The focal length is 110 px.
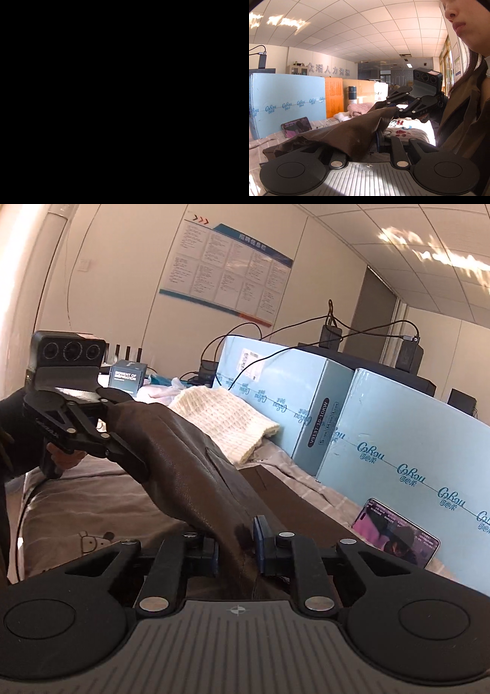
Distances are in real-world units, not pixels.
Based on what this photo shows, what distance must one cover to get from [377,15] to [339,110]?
2.427 metres

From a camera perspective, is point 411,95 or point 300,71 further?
point 300,71

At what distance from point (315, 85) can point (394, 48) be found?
4425 mm

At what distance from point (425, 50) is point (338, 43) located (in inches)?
139.65

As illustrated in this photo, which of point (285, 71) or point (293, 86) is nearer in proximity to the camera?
point (293, 86)

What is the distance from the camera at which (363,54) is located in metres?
4.962

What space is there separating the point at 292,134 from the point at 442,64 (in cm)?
532.9

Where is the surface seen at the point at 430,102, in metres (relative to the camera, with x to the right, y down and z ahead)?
(0.140, -0.004, 0.235)

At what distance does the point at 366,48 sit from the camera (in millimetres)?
4294

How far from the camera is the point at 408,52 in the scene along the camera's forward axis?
448.8 centimetres

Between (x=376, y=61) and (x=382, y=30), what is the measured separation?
9.812 feet

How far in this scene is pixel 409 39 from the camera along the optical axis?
3.209 meters

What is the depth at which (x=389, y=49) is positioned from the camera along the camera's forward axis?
4.328m

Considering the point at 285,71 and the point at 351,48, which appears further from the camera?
the point at 351,48

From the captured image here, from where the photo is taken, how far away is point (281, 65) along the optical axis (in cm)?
287.1

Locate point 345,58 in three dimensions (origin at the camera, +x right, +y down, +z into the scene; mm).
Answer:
(-1294, -2375, 5410)

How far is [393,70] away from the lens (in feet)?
18.220

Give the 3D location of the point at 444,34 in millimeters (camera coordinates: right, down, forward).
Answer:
(2247, -2099, 2397)

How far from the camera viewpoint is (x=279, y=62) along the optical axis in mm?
2779

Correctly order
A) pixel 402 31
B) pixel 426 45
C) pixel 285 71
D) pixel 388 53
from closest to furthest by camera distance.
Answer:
pixel 402 31
pixel 285 71
pixel 426 45
pixel 388 53

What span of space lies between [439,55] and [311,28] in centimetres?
529.2

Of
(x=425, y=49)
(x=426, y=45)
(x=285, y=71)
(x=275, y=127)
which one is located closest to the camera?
(x=275, y=127)

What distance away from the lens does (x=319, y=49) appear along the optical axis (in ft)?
12.851
